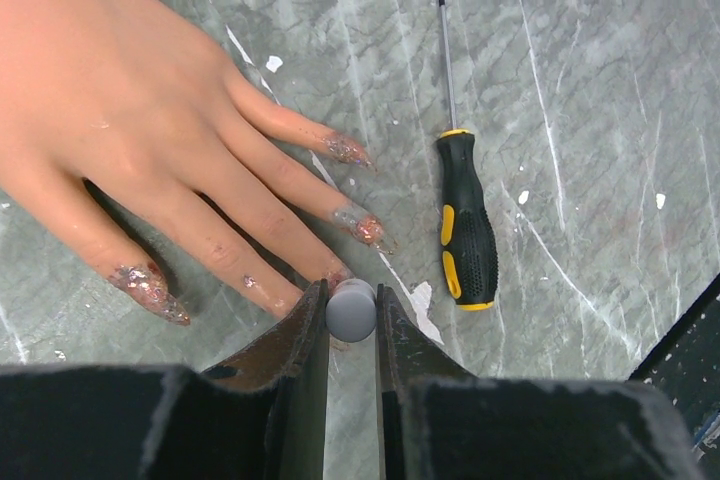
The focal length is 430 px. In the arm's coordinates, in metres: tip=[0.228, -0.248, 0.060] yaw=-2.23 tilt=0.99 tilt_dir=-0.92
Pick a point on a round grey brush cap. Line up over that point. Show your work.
Round grey brush cap: pixel (350, 309)
Spot straight below the gripper: (322, 286)
Error right in the picture ~ -0.010 m (measured in the arm's xy plane; from this camera angle, the point appears right of the landing spot)
Error up in the picture ~ -0.002 m
Picture right, in the arm's axes = (cos(yaw), sin(yaw)) = (cos(-2.23), sin(-2.23)) = (-0.612, -0.790)
Picture up, in the arm's axes = (-sin(yaw), cos(yaw)) = (0.790, -0.612)
Move = error right * picture right + error up * picture up = -0.010 * (-0.612, -0.790) + (-0.002) * (0.790, -0.612) = (0.005, 0.009) m
New position = tip + move = (0.228, -0.248) + (0.005, 0.009) = (0.233, -0.239) m
Length of the move = sqrt(0.005**2 + 0.009**2) = 0.010 m
Already lined up (within 0.02 m)? 0.010 < 0.02, so yes
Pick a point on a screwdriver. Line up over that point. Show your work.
Screwdriver: pixel (468, 244)
Spot straight below the gripper: (322, 286)
Error right in the picture ~ 0.062 m
Error up in the picture ~ 0.020 m
Picture right, in the arm's axes = (cos(yaw), sin(yaw)) = (cos(-2.23), sin(-2.23)) = (-0.612, -0.790)
Picture up, in the arm's axes = (-sin(yaw), cos(yaw)) = (0.790, -0.612)
Move = error right * picture right + error up * picture up = 0.062 * (-0.612, -0.790) + 0.020 * (0.790, -0.612) = (-0.022, -0.061) m
New position = tip + move = (0.228, -0.248) + (-0.022, -0.061) = (0.206, -0.309) m
Length of the move = sqrt((-0.022)**2 + (-0.061)**2) = 0.065 m
Already lined up (within 0.02 m)? 0.065 >= 0.02, so no
